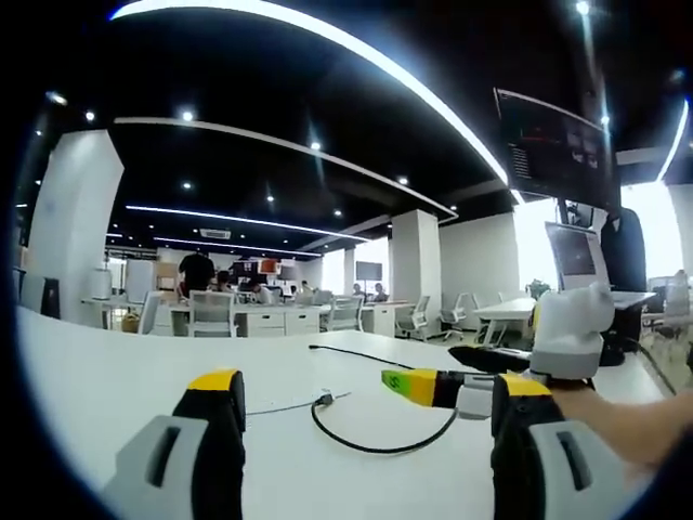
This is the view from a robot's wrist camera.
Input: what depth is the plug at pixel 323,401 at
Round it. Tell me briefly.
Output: Depth: 0.3 m.
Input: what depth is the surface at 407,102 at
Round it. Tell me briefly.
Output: Depth: 2.1 m.
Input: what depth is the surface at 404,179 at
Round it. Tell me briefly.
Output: Depth: 3.8 m.
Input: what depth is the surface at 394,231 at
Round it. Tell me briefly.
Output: Depth: 5.0 m.
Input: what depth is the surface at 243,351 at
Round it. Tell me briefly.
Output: Depth: 0.6 m.
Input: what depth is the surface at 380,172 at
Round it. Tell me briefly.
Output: Depth: 3.7 m.
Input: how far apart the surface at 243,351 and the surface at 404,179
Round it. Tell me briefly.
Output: approx 3.8 m
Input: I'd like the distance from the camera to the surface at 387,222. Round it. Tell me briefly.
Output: Estimated at 6.0 m.
